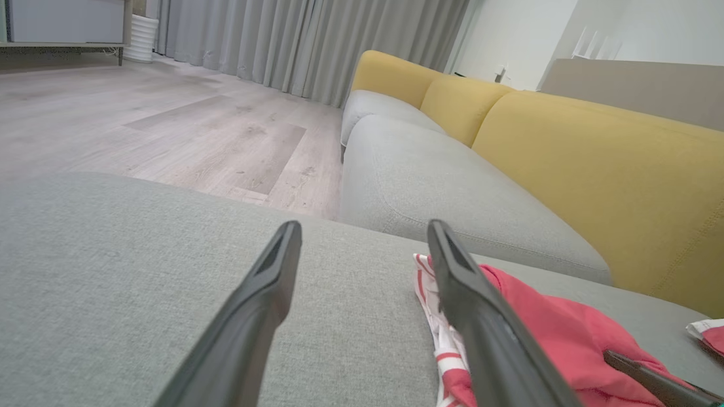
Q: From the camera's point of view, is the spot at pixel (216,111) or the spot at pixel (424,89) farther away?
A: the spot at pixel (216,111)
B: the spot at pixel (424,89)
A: B
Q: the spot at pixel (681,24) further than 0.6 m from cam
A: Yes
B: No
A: A
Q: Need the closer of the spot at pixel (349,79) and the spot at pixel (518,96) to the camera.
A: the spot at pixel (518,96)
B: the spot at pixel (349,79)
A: A
